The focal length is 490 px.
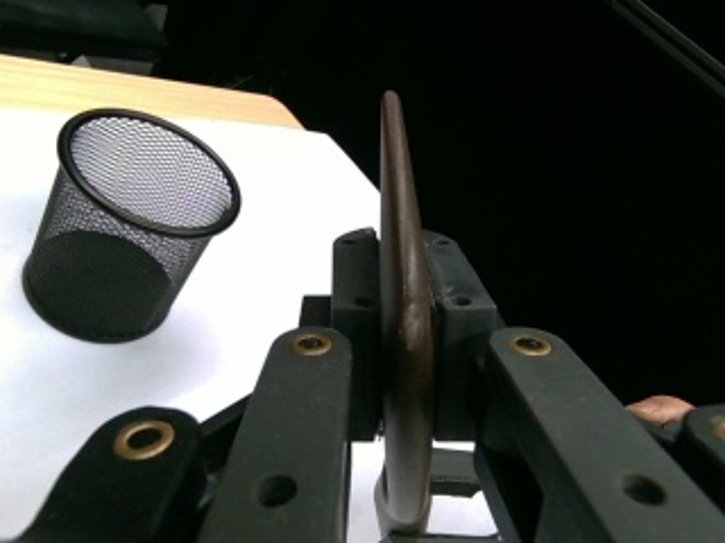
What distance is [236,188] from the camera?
0.27 metres

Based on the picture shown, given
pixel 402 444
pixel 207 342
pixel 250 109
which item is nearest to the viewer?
pixel 402 444

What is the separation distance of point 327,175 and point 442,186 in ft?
2.56

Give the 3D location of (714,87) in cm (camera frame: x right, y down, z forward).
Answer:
(65.4, -34.3, 91.2)

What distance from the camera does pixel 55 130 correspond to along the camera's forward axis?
0.36 m

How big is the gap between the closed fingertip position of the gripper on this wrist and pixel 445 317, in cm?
2.8

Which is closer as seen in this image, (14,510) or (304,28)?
(14,510)

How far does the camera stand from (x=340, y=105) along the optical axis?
4.709 feet

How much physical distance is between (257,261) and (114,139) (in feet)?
0.52

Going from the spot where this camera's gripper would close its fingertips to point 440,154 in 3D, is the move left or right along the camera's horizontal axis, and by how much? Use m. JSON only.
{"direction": "right", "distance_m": 0.196}

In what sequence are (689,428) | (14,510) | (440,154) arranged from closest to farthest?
(689,428) → (14,510) → (440,154)

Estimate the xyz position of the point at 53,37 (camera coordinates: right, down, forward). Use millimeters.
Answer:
(-550, -418, 863)

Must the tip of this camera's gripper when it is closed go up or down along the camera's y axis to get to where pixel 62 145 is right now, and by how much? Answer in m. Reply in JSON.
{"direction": "up", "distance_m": 0.058}

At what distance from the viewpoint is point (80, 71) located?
0.46m

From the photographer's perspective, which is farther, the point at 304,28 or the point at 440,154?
the point at 304,28

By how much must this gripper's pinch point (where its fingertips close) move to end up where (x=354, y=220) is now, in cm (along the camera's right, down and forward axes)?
(-1.7, -5.8, 42.6)

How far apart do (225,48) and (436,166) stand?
0.68m

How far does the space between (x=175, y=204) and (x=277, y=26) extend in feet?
4.19

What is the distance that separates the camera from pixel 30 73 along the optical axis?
0.41m

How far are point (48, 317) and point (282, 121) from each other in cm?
44.0

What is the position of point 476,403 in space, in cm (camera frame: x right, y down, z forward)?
(1.9, 2.2, 8.2)

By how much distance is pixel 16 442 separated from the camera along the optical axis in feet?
0.72

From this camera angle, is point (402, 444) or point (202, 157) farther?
point (202, 157)

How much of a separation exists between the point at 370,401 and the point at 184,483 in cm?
4.1

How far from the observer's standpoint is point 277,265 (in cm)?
41.0

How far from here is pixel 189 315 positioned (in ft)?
1.06

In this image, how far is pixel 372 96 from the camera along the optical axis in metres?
1.37
